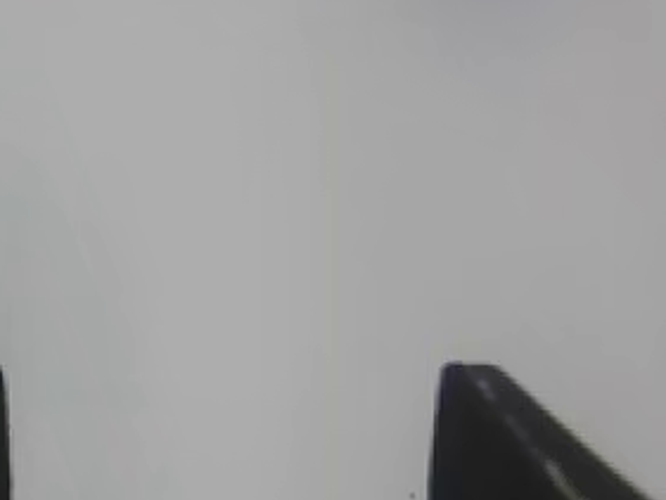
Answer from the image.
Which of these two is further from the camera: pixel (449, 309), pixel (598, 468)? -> Pixel (449, 309).
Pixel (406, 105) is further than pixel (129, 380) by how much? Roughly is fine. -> About 7 cm.
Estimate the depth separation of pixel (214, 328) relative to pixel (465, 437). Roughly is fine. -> About 29 cm.
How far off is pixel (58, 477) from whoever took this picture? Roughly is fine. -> About 36 cm.
